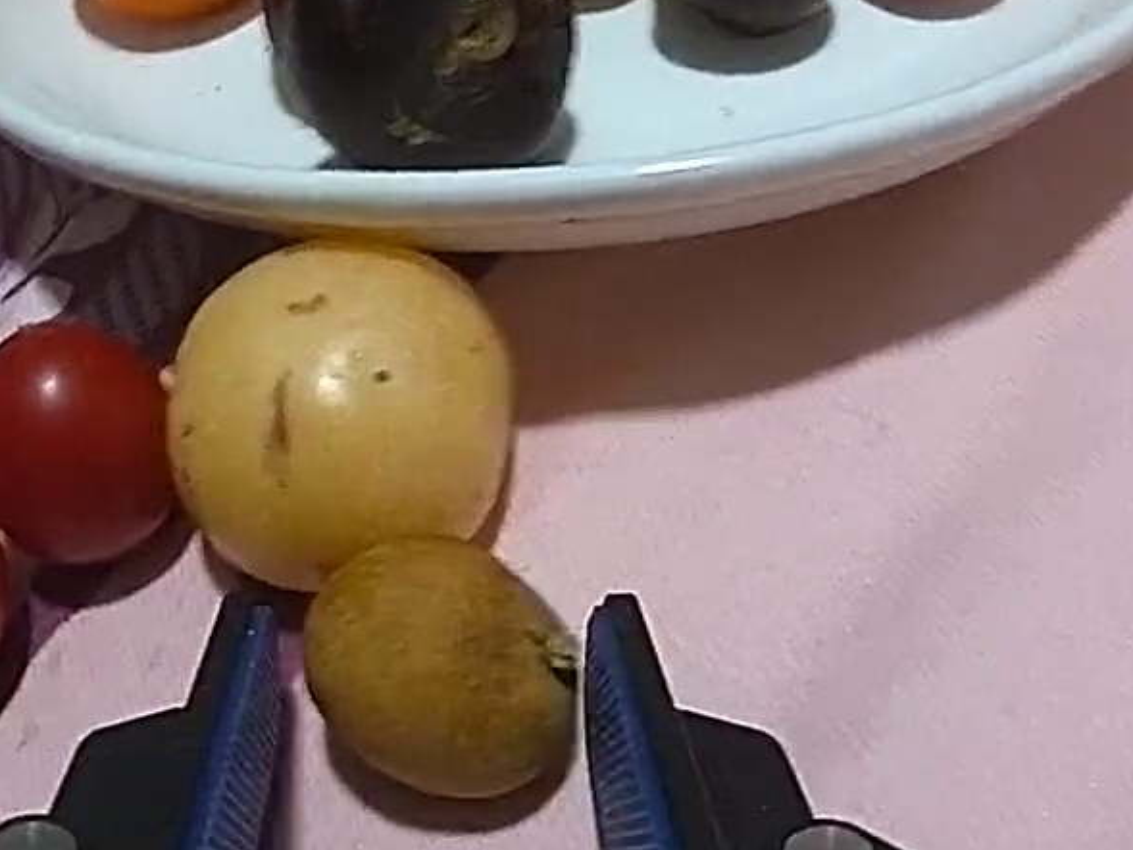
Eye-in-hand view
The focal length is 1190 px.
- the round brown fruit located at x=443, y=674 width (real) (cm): 2.7
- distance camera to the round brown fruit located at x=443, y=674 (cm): 11.0
